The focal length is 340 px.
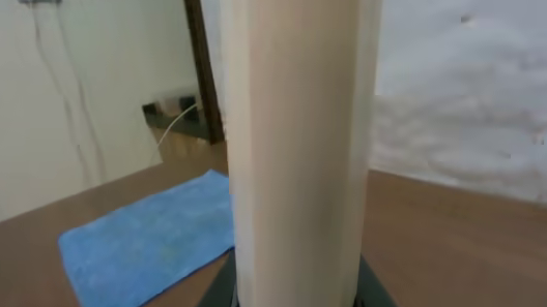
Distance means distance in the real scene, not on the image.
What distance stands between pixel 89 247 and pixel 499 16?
667 mm

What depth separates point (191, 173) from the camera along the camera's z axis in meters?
0.79

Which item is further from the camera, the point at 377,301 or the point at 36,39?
the point at 36,39

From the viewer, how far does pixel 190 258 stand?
0.46m

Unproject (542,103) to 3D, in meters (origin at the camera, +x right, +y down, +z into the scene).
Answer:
(0.326, -0.060, 0.389)

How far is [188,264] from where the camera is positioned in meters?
0.45

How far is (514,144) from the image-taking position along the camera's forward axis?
42.5cm

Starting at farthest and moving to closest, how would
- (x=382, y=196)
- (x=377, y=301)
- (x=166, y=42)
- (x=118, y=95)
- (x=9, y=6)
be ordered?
(x=166, y=42) → (x=118, y=95) → (x=9, y=6) → (x=382, y=196) → (x=377, y=301)

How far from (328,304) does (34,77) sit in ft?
5.33

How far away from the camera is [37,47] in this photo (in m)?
1.35

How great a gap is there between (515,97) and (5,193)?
64.51 inches

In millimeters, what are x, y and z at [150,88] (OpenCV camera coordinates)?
(-582, -311, 1648)

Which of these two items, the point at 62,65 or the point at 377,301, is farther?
the point at 62,65

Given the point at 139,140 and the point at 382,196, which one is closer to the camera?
the point at 382,196

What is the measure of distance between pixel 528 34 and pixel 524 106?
0.09m

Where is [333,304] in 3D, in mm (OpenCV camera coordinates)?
(11, 28, 63)

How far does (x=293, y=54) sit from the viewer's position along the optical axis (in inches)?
1.96

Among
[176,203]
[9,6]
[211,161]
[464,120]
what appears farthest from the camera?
[9,6]

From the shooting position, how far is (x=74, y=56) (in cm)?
142.9

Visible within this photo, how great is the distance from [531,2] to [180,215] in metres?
0.58

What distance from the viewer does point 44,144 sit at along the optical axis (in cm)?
140.0

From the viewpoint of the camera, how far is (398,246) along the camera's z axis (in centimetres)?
40.4

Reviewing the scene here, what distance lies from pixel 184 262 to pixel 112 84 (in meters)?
1.31
